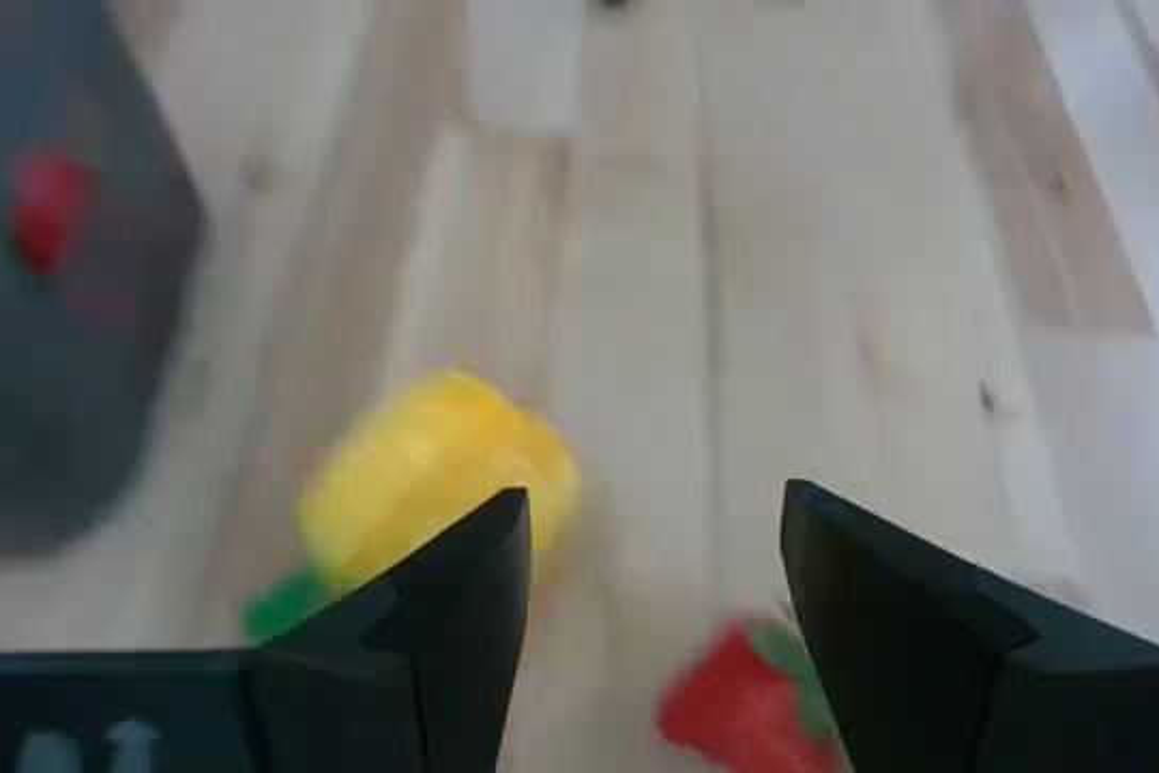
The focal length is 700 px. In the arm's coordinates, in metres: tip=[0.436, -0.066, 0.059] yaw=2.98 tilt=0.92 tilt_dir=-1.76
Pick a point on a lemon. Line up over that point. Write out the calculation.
Lemon: at (443, 477)
Where the gripper would land: (623, 615)
Error right in the picture ≈ -0.037 m
Error up in the picture ≈ 0.014 m
Picture right, in the arm's axes = (cos(yaw), sin(yaw)) = (cos(2.98), sin(2.98)) = (-0.987, 0.161)
Picture up, in the arm's axes = (-sin(yaw), cos(yaw)) = (-0.161, -0.987)
Move = error right × picture right + error up × picture up = -0.037 × (-0.987, 0.161) + 0.014 × (-0.161, -0.987) = (0.034, -0.020) m
Target = tip + move = (0.436, -0.066) + (0.034, -0.020) = (0.470, -0.086) m
Length of the move = √(0.034² + (-0.020)²) = 0.039 m
Lined up before the move (within 0.02 m)? 0.039 ≥ 0.02, so no
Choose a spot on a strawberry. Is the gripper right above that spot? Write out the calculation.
Strawberry: at (743, 692)
Where the gripper would land: (623, 615)
Error right in the picture ≈ 0.019 m
Error up in the picture ≈ -0.020 m
Picture right, in the arm's axes = (cos(yaw), sin(yaw)) = (cos(2.98), sin(2.98)) = (-0.987, 0.161)
Picture up, in the arm's axes = (-sin(yaw), cos(yaw)) = (-0.161, -0.987)
Move = error right × picture right + error up × picture up = 0.019 × (-0.987, 0.161) + (-0.020) × (-0.161, -0.987) = (-0.016, 0.023) m
Target = tip + move = (0.436, -0.066) + (-0.016, 0.023) = (0.420, -0.043) m
Length of the move = √((-0.016)² + 0.023²) = 0.028 m
Lined up (within 0.02 m)? 0.028 ≥ 0.02, so no
